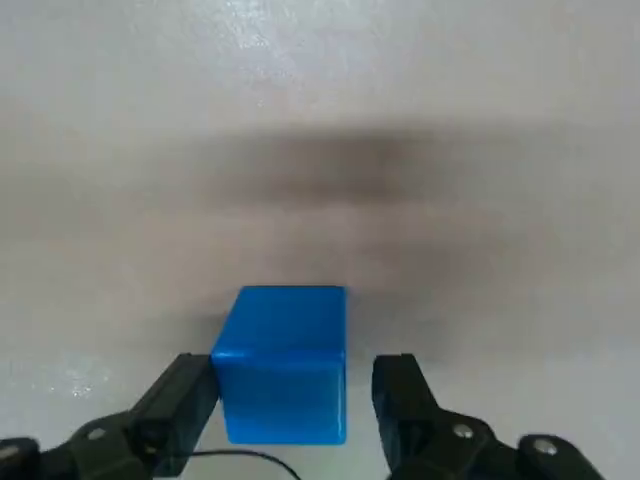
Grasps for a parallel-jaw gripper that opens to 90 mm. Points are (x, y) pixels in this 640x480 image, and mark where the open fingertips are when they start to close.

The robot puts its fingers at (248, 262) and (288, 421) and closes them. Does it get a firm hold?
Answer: Yes

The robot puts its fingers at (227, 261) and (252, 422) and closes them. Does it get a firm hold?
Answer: Yes

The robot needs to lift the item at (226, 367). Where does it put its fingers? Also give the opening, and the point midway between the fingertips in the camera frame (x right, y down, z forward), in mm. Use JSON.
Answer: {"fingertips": [[197, 353], [389, 347]], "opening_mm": 86, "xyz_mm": [-14, 47, 172]}

